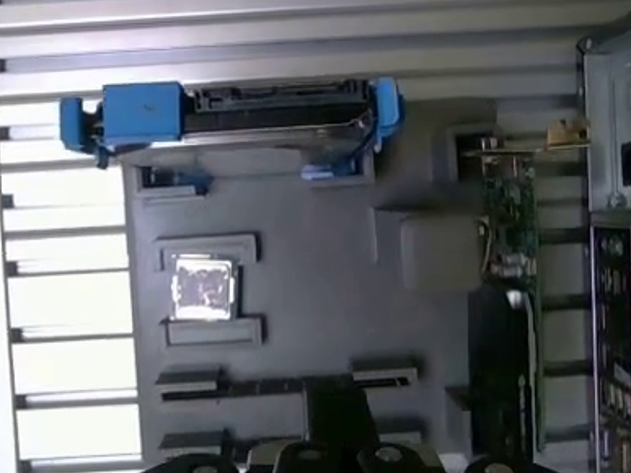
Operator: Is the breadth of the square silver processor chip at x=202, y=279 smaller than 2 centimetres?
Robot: no
